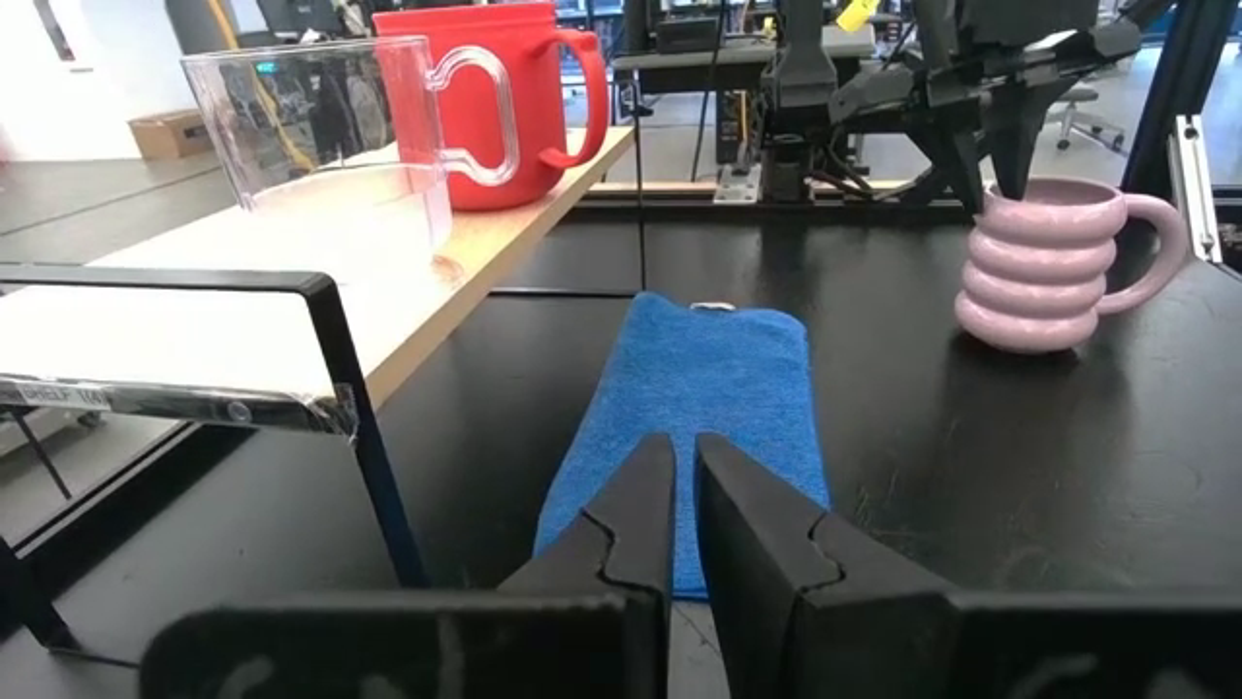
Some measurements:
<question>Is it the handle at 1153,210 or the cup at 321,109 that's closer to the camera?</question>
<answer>That would be the cup.</answer>
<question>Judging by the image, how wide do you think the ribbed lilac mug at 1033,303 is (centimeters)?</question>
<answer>It measures about 12.6 centimeters.</answer>
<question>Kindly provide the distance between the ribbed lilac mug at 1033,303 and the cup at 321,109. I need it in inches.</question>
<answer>That's roughly 16.6 inches.</answer>
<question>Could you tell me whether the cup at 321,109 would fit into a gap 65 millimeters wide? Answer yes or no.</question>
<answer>No.</answer>
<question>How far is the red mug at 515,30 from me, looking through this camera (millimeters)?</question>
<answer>281 millimeters from the camera.</answer>
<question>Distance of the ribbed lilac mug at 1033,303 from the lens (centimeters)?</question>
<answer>40.7 centimeters or so.</answer>
